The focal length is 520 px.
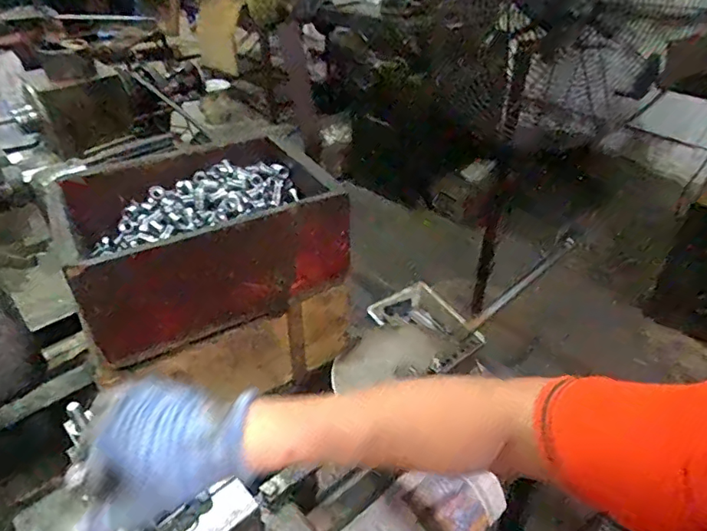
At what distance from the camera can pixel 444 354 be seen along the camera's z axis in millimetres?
685

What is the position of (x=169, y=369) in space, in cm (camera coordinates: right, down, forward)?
(-24.1, 13.6, 67.6)

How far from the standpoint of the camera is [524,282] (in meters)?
0.804

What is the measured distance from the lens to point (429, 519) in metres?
0.634

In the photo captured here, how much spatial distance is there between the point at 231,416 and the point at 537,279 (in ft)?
1.882

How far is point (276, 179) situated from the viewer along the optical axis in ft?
2.609

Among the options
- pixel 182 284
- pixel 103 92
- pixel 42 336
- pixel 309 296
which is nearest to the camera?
pixel 182 284

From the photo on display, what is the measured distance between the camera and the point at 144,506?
333 millimetres

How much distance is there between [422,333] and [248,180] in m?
0.343

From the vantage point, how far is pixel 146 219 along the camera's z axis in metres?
0.748

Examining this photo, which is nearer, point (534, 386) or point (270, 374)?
point (534, 386)

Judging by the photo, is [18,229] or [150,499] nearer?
[150,499]

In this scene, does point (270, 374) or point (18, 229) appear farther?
point (18, 229)

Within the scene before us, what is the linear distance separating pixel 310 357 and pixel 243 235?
0.272 meters

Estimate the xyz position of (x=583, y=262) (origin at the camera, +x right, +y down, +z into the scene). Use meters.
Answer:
(0.331, -0.004, 0.746)

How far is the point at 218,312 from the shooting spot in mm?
683

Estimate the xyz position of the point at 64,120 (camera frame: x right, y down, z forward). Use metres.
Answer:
(-0.664, -0.332, 1.188)

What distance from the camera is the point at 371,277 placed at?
108.2 centimetres

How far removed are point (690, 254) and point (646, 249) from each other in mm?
47

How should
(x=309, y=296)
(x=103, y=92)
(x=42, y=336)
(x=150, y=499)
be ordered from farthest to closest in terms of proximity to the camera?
(x=103, y=92), (x=42, y=336), (x=309, y=296), (x=150, y=499)

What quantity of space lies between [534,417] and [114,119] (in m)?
1.214

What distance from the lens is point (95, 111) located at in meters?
1.220

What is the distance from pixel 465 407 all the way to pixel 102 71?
3.950ft
